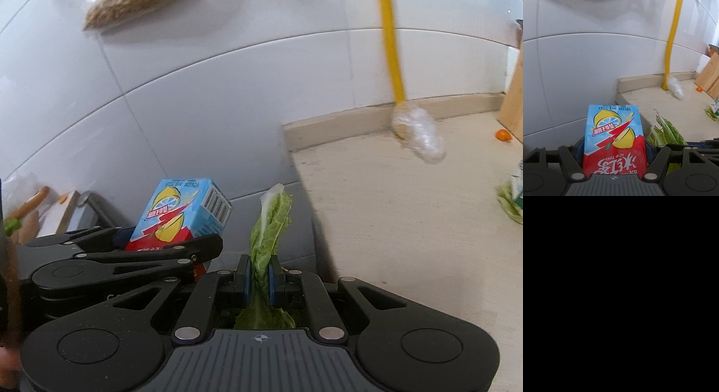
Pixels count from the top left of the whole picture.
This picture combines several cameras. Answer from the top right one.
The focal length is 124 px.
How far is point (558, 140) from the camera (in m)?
0.372
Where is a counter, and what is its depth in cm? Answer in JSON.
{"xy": [671, 105], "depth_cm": 35.5}
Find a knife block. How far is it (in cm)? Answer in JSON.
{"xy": [716, 75], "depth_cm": 41.7}
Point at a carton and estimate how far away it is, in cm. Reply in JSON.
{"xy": [613, 136], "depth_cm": 12.8}
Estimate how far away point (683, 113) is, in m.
0.333
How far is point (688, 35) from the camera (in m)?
0.375
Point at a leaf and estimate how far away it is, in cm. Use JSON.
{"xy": [668, 131], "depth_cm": 16.6}
